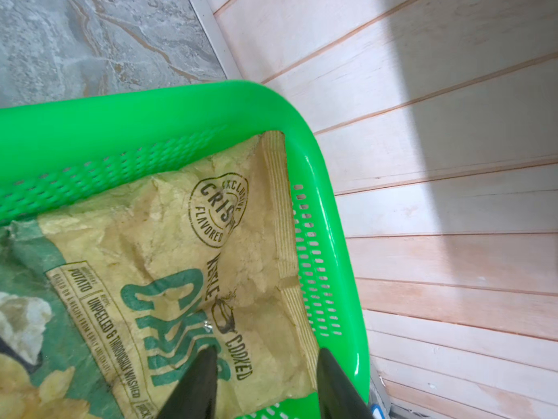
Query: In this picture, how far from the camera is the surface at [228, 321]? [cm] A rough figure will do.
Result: About 19 cm
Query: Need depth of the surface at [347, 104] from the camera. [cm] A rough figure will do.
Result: About 27 cm
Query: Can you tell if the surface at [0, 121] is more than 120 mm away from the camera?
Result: No
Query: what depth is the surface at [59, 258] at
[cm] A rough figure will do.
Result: About 12 cm
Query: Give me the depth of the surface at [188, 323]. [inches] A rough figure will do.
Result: About 7 in
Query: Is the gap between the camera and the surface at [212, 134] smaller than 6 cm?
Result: No
